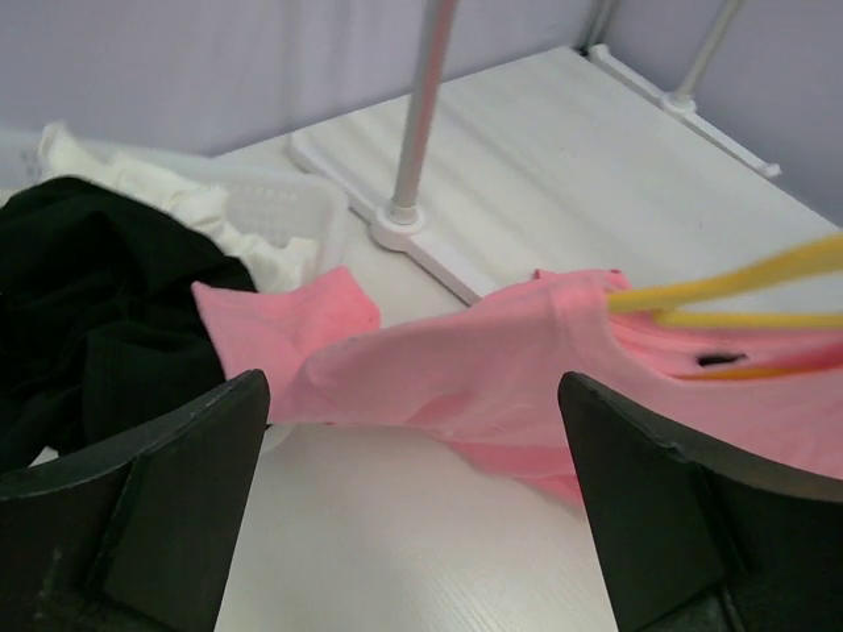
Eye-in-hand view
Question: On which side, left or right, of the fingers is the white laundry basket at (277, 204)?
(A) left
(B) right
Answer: A

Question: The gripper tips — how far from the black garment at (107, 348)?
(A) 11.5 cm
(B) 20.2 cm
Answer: B

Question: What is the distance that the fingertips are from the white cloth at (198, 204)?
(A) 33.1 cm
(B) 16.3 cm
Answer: A

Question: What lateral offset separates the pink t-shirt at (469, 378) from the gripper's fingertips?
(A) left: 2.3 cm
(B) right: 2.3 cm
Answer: B

